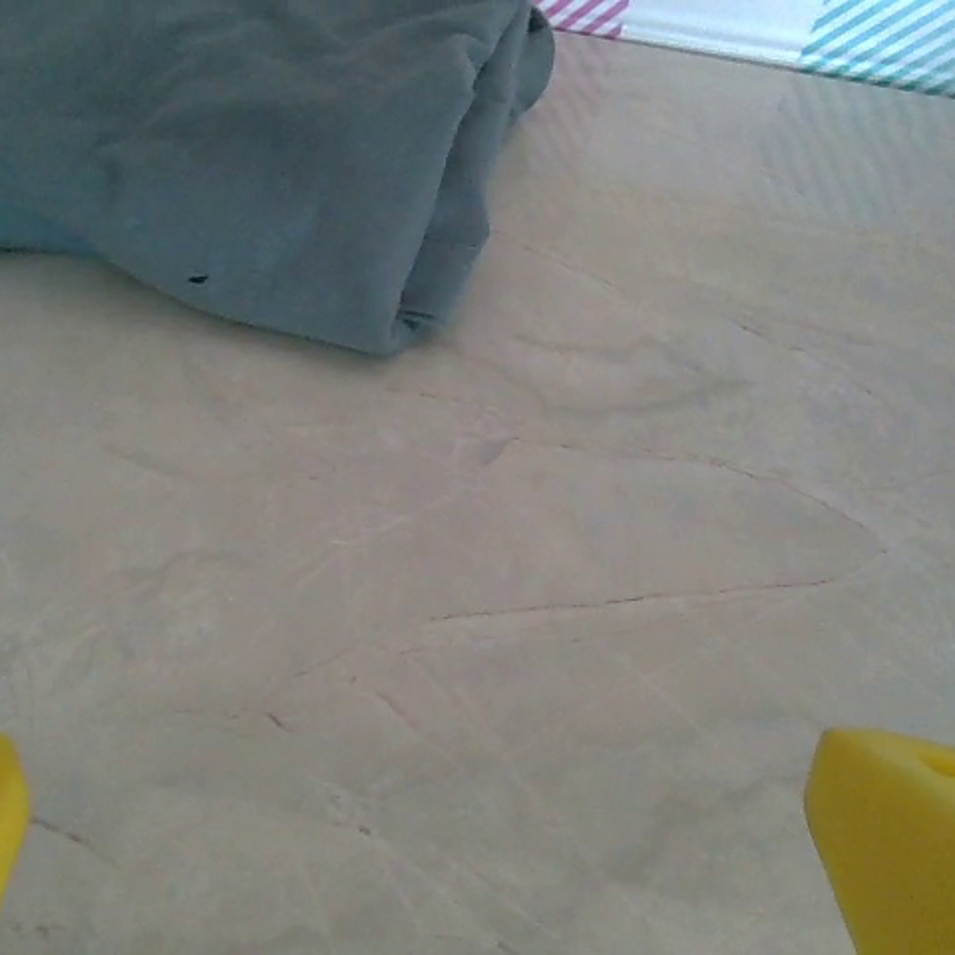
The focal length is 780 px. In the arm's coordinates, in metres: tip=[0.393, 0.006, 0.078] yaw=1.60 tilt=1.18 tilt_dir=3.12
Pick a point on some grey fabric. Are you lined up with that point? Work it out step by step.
Grey fabric: pixel (281, 160)
Where the gripper would land if lowered vertically: (379, 901)
Gap right in the image ≈ -0.031 m
Gap up in the image ≈ 0.159 m
Image right, in the arm's axes = (cos(yaw), sin(yaw)) = (cos(1.60), sin(1.60)) = (-0.029, 1.000)
Image up, in the arm's axes = (-sin(yaw), cos(yaw)) = (-1.000, -0.029)
Move = gap right · image right + gap up · image up = -0.031 · (-0.029, 1.000) + 0.159 · (-1.000, -0.029) = (-0.158, -0.036) m
New position = tip + move = (0.393, 0.006) + (-0.158, -0.036) = (0.235, -0.030) m
Distance to move = √((-0.158)² + (-0.036)²) = 0.162 m
Lined up (within 0.02 m)? 0.162 ≥ 0.02, so no
